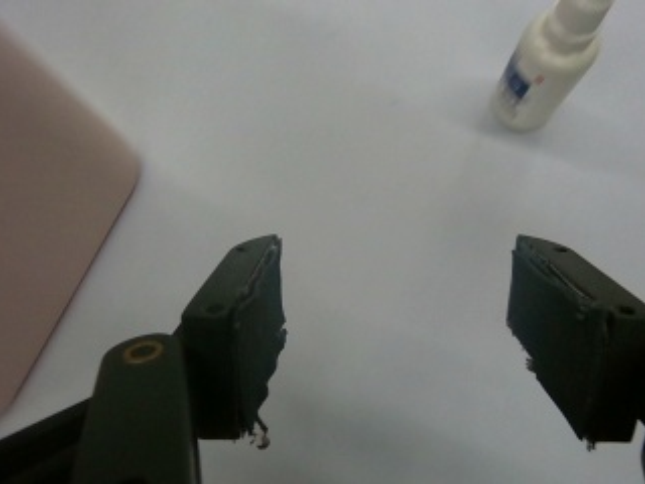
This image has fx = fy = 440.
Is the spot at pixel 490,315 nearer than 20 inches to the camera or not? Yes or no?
yes
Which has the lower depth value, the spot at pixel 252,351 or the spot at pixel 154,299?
the spot at pixel 252,351
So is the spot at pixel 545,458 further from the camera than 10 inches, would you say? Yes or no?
no
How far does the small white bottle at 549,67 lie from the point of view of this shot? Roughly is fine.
7 inches
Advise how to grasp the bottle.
Grip its body gently, keeping it upright.
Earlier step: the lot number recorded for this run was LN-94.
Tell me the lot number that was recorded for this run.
The lot number recorded for this run was LN-94.
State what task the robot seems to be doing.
The open gripper may be getting ready to pick something up from the white surface, though nothing is held yet.
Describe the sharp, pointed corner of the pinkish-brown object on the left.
The corner of the pinkish-brown object is actually rounded, not sharp and pointed.
